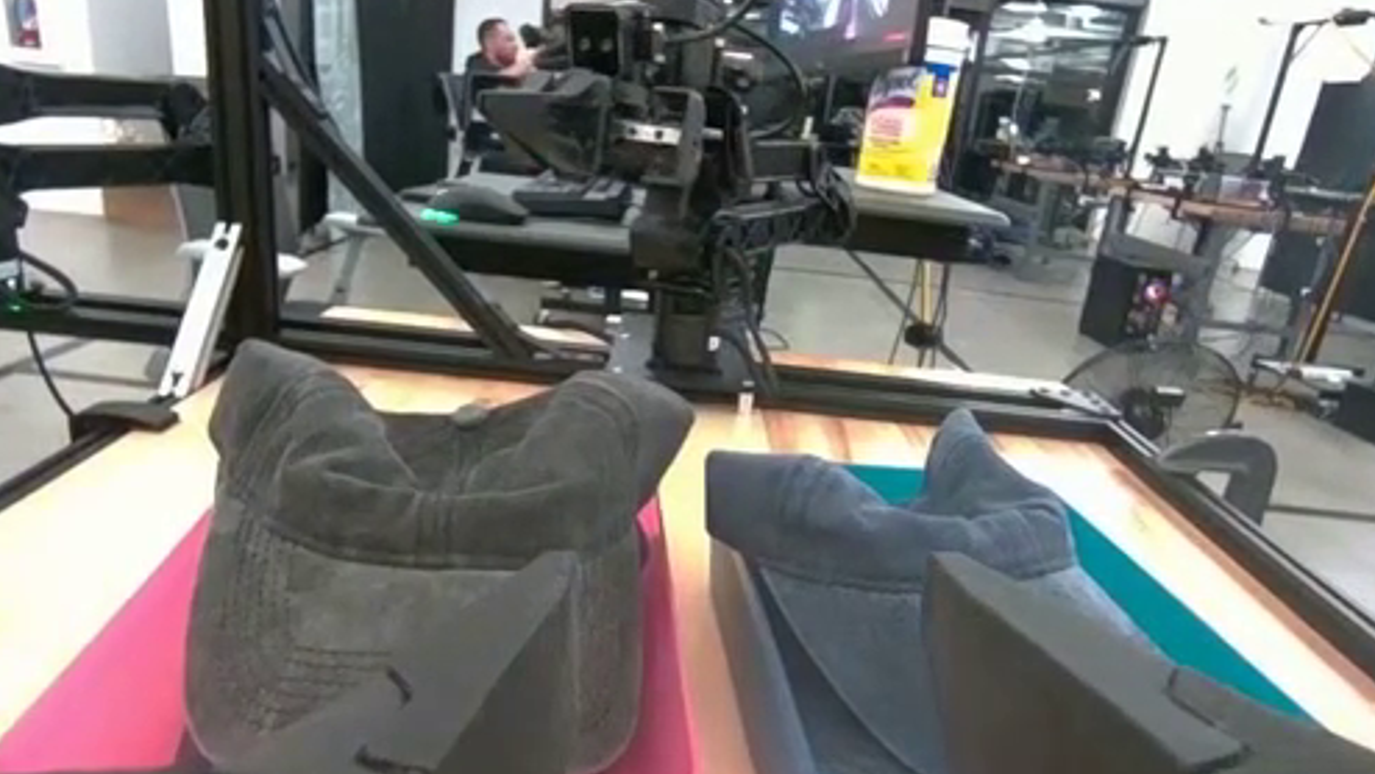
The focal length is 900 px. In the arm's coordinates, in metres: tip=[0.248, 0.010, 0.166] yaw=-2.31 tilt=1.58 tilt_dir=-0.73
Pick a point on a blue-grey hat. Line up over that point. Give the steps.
Blue-grey hat: at (875, 558)
Going straight down, the gripper lands: below the picture
Error right in the picture ≈ 0.070 m
Error up in the picture ≈ 0.201 m
Picture right, in the arm's axes = (cos(yaw), sin(yaw)) = (cos(-2.31), sin(-2.31)) = (-0.674, -0.739)
Picture up, in the arm's axes = (-sin(yaw), cos(yaw)) = (0.739, -0.674)
Move = error right * picture right + error up * picture up = 0.070 * (-0.674, -0.739) + 0.201 * (0.739, -0.674) = (0.101, -0.187) m
Goal = tip + move = (0.248, 0.010) + (0.101, -0.187) = (0.349, -0.177) m
Distance to move = sqrt(0.101^2 + (-0.187)^2) = 0.213 m
Lined up before the move (within 0.02 m)? 0.213 >= 0.02, so no
